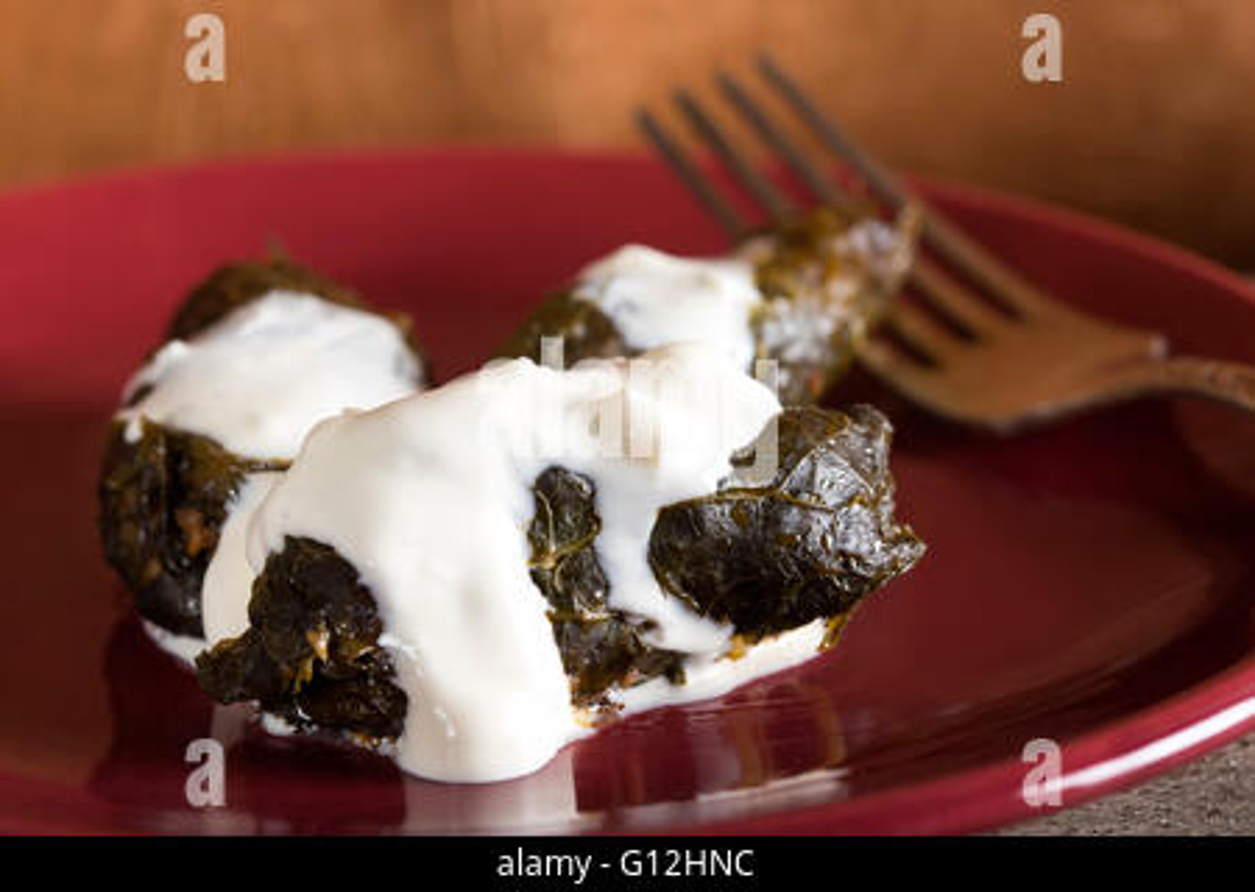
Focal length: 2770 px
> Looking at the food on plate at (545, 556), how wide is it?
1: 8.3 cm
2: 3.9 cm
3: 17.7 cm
2
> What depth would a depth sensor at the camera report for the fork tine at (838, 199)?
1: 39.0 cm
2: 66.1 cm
1
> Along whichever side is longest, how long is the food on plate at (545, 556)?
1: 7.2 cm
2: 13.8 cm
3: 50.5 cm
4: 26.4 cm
1
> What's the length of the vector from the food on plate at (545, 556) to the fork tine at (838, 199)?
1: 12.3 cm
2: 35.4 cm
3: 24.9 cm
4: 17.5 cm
1
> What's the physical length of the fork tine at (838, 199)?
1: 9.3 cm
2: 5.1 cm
2
